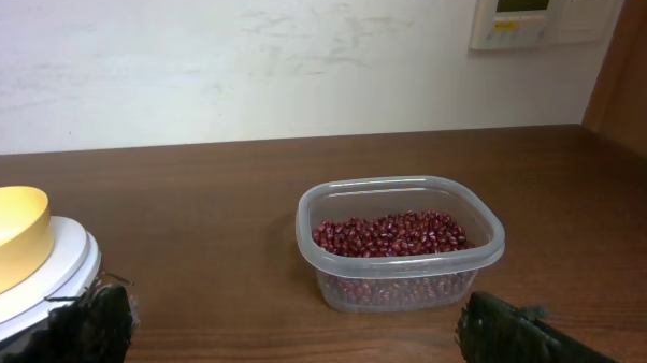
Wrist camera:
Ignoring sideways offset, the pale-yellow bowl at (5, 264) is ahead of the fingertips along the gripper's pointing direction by 13.9 centimeters.
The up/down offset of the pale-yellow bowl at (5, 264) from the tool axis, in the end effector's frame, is 9.9 centimeters down.
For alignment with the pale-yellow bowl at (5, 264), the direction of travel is left.
